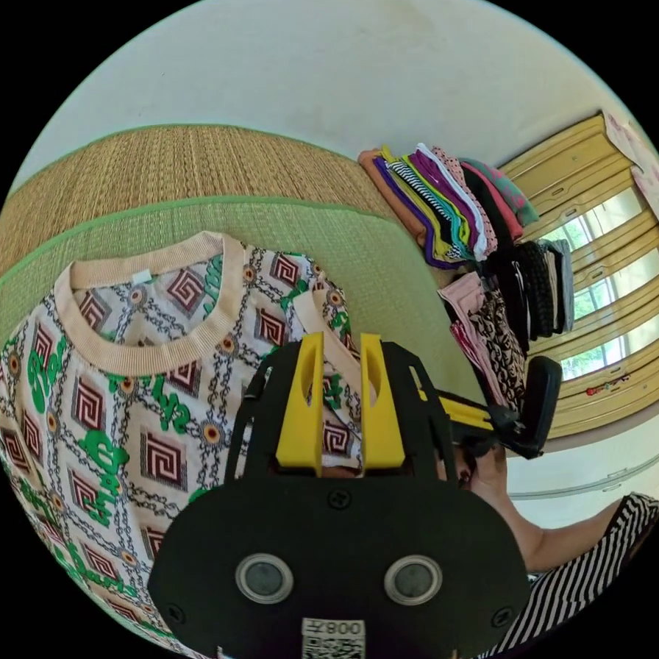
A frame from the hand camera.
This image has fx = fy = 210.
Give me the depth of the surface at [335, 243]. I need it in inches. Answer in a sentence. The depth of the surface at [335, 243] is 13.8 inches.
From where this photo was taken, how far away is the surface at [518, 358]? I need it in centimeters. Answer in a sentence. Measured from the camera, the surface at [518, 358] is 56.9 centimeters away.
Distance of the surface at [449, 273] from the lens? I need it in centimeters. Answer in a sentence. From where the picture was taken, the surface at [449, 273] is about 73.1 centimeters away.
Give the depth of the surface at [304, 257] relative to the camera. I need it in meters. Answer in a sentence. From the lens, the surface at [304, 257] is about 0.295 meters away.
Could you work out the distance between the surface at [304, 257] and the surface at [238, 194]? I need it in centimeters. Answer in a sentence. The distance from the surface at [304, 257] to the surface at [238, 194] is 14.7 centimeters.
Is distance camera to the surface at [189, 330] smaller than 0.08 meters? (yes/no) No.
